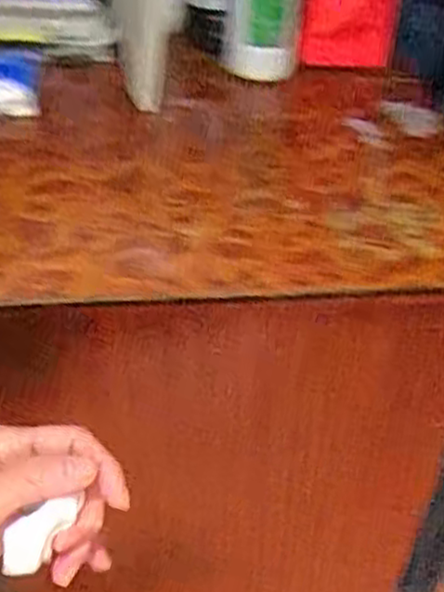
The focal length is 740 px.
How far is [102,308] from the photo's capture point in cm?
50.0

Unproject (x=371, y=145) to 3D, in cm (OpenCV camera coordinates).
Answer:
(13.0, -12.4, 66.4)

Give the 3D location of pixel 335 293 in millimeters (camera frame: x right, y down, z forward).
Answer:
(79, 1, 514)

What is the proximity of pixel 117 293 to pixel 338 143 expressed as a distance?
0.270m

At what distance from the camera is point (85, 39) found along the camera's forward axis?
2.419ft

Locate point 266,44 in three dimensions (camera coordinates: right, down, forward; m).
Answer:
(0.043, -0.222, 0.730)

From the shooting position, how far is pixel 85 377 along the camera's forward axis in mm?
544

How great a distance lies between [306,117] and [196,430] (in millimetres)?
308

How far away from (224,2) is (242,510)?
47.2 cm

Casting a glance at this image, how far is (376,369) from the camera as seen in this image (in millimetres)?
585

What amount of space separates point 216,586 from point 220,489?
0.151 m

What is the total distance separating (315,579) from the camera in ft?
2.454

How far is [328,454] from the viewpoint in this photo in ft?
2.141

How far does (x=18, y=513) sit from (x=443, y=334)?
1.157ft

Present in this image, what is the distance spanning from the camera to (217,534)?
695mm

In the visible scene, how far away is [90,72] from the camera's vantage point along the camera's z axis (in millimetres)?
720

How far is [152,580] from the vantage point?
72.4 cm
